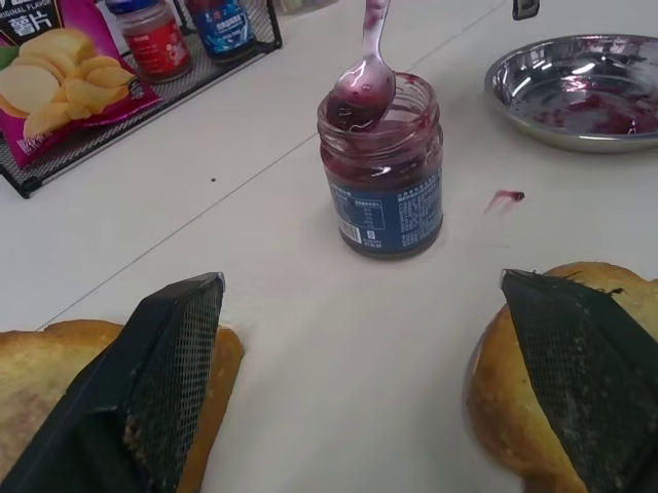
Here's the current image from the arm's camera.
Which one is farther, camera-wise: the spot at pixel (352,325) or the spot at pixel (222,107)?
the spot at pixel (222,107)
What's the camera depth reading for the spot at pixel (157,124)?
about 14.8 inches
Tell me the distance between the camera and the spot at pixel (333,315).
about 7.9 inches
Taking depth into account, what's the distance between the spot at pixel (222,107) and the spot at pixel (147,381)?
about 14.1 inches
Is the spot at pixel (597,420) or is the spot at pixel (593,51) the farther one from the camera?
the spot at pixel (593,51)
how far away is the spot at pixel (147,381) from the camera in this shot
about 2.4 inches
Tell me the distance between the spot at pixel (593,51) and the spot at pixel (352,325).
about 11.0 inches
